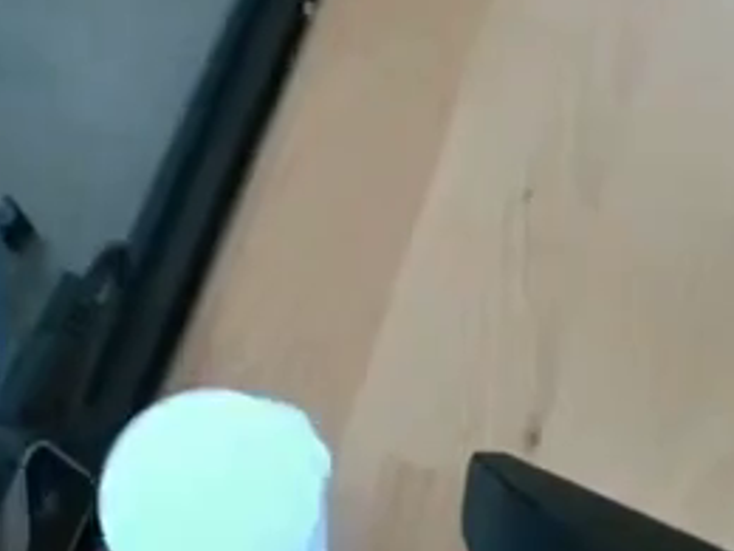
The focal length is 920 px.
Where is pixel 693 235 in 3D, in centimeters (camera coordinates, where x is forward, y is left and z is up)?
(26.1, -8.2, 1.0)

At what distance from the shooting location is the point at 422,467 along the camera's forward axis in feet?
0.765

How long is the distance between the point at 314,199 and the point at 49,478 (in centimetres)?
11.5

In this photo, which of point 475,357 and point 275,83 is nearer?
point 475,357

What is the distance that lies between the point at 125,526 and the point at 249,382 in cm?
9.8

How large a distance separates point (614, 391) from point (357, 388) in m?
0.063

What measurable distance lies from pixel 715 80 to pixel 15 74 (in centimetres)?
113.2

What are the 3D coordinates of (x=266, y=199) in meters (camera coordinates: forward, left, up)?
(0.268, 0.030, 0.022)

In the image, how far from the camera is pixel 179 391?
0.242 meters

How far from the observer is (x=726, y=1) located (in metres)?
0.294

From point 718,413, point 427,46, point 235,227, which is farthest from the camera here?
point 427,46

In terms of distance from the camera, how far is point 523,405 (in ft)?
0.788

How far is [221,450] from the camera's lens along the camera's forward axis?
15.4cm

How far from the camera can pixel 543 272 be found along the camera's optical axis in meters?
0.256

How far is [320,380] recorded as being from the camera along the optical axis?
243 millimetres

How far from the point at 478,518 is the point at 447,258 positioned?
151 mm

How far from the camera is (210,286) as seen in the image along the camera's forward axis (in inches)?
10.07

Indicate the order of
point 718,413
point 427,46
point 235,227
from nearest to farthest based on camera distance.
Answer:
point 718,413 → point 235,227 → point 427,46

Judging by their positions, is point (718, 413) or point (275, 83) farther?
point (275, 83)

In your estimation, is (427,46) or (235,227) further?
(427,46)

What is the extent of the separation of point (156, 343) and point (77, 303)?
34mm

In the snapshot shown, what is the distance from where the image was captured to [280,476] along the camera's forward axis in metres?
0.153

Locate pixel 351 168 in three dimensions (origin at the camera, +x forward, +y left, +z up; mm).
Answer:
(272, 6, 31)
